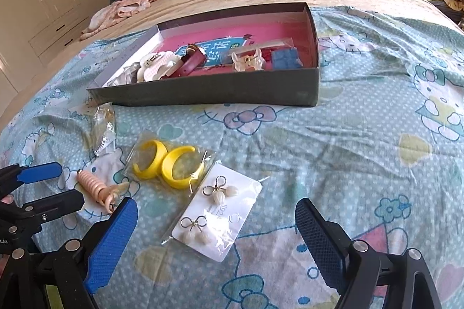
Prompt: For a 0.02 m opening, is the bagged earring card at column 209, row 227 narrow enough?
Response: No

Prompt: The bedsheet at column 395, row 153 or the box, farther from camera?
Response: box

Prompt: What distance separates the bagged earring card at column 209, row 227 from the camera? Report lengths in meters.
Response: 0.138

